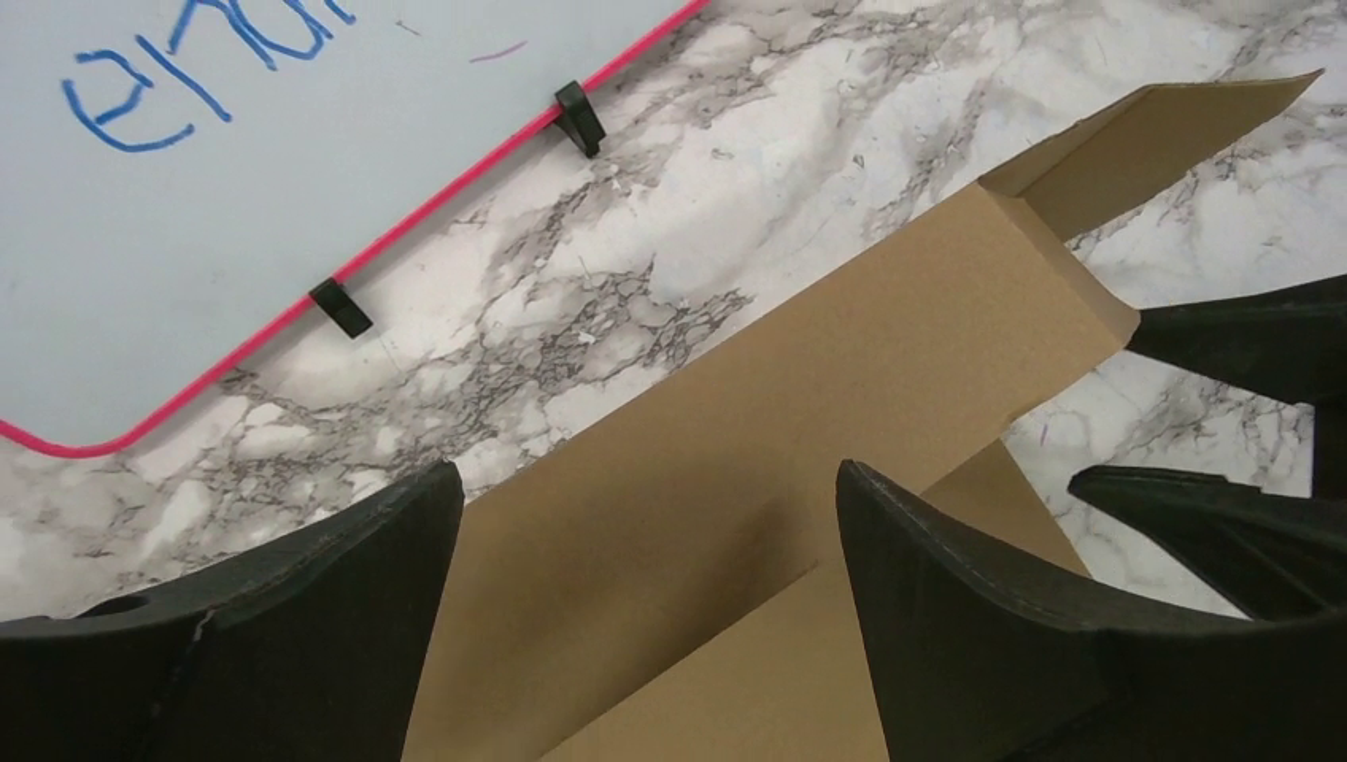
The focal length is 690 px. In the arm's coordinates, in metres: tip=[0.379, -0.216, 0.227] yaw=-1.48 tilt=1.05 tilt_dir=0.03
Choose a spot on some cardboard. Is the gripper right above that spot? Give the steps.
Cardboard: pixel (656, 531)
Where the gripper would land: (641, 480)
Offset right in the picture ≈ 0.003 m
Offset up in the picture ≈ -0.012 m
Picture right, in the arm's axes = (cos(yaw), sin(yaw)) = (cos(-1.48), sin(-1.48)) = (0.091, -0.996)
Picture up, in the arm's axes = (-sin(yaw), cos(yaw)) = (0.996, 0.091)
Move = offset right × picture right + offset up × picture up = 0.003 × (0.091, -0.996) + (-0.012) × (0.996, 0.091) = (-0.012, -0.004) m
Goal = tip + move = (0.379, -0.216) + (-0.012, -0.004) = (0.367, -0.220) m
Distance to move = √((-0.012)² + (-0.004)²) = 0.013 m
Lined up (within 0.02 m)? 0.013 < 0.02, so yes
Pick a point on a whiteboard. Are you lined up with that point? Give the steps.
Whiteboard: pixel (235, 134)
Where the gripper would land: (641, 480)
Offset right in the picture ≈ -0.160 m
Offset up in the picture ≈ 0.144 m
Picture right, in the arm's axes = (cos(yaw), sin(yaw)) = (cos(-1.48), sin(-1.48)) = (0.091, -0.996)
Picture up, in the arm's axes = (-sin(yaw), cos(yaw)) = (0.996, 0.091)
Move = offset right × picture right + offset up × picture up = -0.160 × (0.091, -0.996) + 0.144 × (0.996, 0.091) = (0.129, 0.172) m
Goal = tip + move = (0.379, -0.216) + (0.129, 0.172) = (0.508, -0.044) m
Distance to move = √(0.129² + 0.172²) = 0.215 m
Lined up (within 0.02 m)? 0.215 ≥ 0.02, so no
